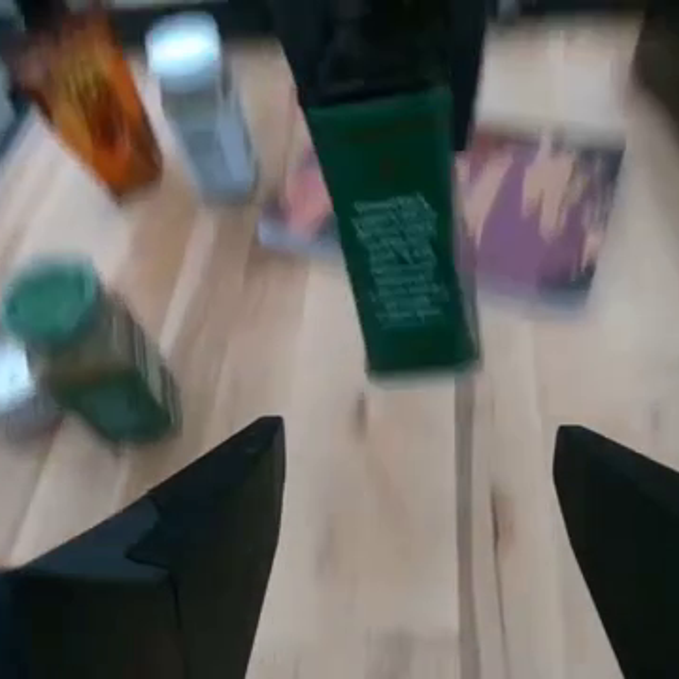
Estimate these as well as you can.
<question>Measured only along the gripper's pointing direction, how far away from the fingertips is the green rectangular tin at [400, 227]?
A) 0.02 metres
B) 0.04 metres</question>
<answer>B</answer>
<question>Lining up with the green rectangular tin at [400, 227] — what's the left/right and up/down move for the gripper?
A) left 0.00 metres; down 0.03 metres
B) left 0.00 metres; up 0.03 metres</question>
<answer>B</answer>
